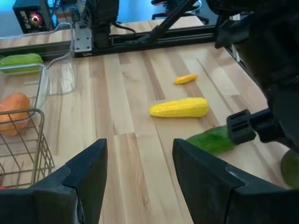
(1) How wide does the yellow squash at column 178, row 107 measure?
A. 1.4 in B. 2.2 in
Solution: A
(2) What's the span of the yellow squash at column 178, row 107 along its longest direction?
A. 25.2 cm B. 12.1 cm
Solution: B
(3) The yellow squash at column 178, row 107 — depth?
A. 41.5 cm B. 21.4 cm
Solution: A
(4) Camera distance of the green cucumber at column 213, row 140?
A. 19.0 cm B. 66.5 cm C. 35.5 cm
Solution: C
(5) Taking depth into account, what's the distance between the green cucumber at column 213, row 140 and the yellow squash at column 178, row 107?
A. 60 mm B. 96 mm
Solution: B
